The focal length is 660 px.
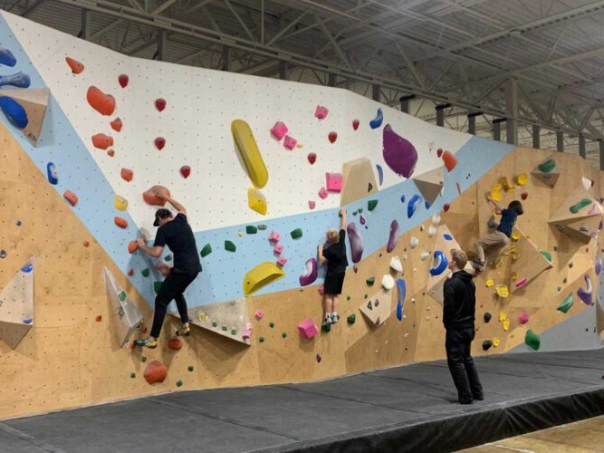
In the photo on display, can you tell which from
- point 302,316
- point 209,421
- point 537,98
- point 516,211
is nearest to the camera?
point 209,421

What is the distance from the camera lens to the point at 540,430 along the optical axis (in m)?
5.66

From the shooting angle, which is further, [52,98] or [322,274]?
[322,274]

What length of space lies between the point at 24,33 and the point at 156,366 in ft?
9.77

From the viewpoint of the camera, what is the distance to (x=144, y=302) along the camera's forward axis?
5.85 metres

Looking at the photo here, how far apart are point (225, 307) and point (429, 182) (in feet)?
11.1

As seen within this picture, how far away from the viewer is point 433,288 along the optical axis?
8.29m

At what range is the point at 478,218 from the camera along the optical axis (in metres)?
9.02

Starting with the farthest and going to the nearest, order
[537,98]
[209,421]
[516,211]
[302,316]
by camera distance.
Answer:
[537,98] > [516,211] > [302,316] > [209,421]

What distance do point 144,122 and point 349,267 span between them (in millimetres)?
2704

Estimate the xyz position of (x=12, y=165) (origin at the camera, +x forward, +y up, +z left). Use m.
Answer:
(5.09, 0.47, 2.23)

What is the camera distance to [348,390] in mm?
6263

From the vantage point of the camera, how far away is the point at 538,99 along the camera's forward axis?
14.7 meters

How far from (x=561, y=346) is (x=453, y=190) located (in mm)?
3052

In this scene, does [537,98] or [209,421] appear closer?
[209,421]

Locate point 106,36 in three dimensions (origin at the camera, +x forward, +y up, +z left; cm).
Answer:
(1031, 296, 305)

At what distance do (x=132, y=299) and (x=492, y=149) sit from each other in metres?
5.71

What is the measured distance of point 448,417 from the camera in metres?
5.00

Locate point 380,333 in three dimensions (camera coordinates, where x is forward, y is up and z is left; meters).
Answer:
(7.60, -1.23, -0.91)

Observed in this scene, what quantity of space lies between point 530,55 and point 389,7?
3.85 meters

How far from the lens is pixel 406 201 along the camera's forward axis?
8043 mm

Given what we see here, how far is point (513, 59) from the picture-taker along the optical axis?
39.4 feet

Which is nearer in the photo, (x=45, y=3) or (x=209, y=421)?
(x=209, y=421)
